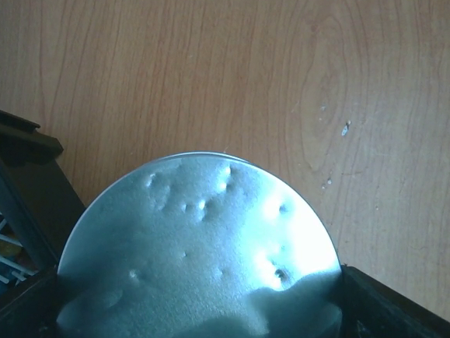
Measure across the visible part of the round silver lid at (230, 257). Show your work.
Real size ≈ 7.8 cm
Edges: (62, 257), (336, 257)
Size in the image = 336 - 62 = 274 px
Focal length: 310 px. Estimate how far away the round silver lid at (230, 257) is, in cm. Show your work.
Distance = focal length · real size / size in the image = 310 · 7.8 / 274 = 8.8 cm
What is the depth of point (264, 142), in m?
0.195
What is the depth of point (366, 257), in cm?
18.4
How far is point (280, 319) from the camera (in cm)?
8.2
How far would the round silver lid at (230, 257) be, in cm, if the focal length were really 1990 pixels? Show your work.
Distance = focal length · real size / size in the image = 1990 · 7.8 / 274 = 56.6 cm
